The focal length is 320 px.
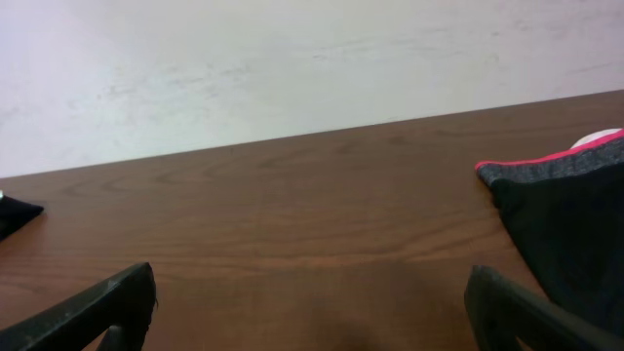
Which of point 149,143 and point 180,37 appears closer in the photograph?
point 180,37

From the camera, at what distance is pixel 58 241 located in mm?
448

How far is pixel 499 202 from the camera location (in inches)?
13.79

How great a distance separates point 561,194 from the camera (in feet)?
1.10

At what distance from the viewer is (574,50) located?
52.2 centimetres

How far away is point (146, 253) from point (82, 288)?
0.07 m

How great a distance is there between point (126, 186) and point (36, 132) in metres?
0.28

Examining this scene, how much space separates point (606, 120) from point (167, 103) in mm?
731

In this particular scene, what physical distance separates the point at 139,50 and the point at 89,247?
1.122ft

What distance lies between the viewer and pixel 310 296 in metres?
0.29

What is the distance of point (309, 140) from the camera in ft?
1.95

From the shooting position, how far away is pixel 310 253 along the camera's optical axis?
343 mm

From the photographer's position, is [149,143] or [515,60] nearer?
[515,60]

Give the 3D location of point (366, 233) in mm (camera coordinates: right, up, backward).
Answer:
(64, -66, -353)

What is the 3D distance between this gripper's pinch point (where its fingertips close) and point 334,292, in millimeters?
213

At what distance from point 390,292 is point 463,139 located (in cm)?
31.6

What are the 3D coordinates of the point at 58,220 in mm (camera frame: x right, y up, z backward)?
(-400, -75, -501)

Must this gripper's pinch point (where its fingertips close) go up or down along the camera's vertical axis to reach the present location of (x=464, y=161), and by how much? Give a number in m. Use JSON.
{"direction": "up", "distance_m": 0.053}

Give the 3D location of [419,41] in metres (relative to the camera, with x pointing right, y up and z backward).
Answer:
(0.184, 0.221, -0.525)

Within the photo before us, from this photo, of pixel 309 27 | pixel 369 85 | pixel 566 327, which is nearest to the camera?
pixel 566 327

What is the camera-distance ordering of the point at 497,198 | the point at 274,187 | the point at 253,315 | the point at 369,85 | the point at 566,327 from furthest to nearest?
the point at 369,85 → the point at 274,187 → the point at 497,198 → the point at 253,315 → the point at 566,327

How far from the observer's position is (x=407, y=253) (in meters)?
0.32

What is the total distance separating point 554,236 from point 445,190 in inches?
4.80

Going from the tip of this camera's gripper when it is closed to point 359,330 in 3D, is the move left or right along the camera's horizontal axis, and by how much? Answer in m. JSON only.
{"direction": "right", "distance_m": 0.041}

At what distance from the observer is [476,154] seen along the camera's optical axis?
45.3 centimetres

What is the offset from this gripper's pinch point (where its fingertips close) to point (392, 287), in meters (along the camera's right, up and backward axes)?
(0.076, -0.068, -0.192)

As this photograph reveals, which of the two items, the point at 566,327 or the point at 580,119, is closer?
the point at 566,327
